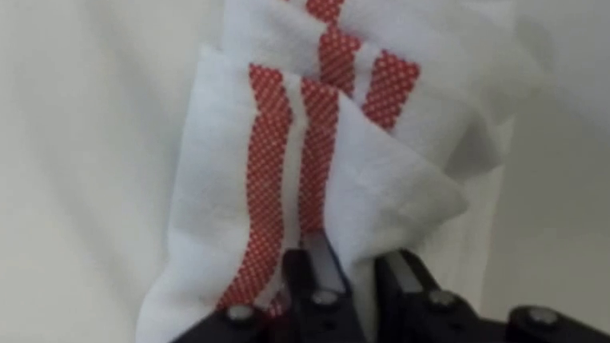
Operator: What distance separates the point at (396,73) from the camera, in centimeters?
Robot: The point at (396,73) sits about 14.8 centimeters away.
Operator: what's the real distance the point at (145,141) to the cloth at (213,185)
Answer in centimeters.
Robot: It comes to 4.2 centimeters.
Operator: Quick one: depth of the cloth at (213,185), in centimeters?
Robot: The camera is 16.2 centimeters from the cloth at (213,185).
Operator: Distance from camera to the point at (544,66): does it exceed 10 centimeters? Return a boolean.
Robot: true
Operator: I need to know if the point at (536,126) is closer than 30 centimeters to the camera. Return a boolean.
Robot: true
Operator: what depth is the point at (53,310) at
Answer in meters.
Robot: Somewhere near 0.201 meters.
